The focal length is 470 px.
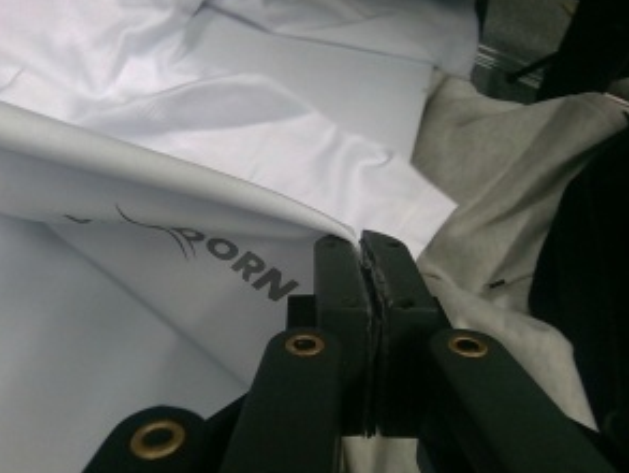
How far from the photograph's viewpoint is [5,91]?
0.183m

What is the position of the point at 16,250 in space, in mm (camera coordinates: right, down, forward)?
(-102, 5, 159)

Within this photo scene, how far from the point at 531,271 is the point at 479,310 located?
81 mm

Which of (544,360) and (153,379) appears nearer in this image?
(153,379)

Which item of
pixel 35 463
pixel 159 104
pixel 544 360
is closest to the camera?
pixel 35 463

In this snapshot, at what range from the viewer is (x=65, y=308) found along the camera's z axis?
0.502 feet

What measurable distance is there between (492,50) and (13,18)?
143.1 centimetres

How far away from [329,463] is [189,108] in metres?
0.169

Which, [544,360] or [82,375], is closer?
[82,375]

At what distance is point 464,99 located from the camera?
0.361 metres

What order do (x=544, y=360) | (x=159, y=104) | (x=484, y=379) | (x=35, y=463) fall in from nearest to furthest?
1. (x=484, y=379)
2. (x=35, y=463)
3. (x=159, y=104)
4. (x=544, y=360)

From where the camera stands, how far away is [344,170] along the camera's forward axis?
0.665 feet

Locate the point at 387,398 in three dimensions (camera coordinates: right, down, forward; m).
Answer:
(0.013, 0.029, 0.083)

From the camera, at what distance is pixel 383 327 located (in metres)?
0.083

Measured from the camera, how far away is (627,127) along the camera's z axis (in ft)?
0.986

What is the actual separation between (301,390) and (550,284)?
0.848ft

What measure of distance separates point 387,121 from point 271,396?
18.7 cm

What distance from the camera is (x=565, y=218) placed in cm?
28.5

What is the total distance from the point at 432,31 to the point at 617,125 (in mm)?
149

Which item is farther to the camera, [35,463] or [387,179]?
[387,179]

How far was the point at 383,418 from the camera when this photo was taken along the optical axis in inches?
3.28

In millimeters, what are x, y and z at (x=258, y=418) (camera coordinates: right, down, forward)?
(-7, 22, 57)

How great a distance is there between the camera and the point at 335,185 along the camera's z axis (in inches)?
7.81
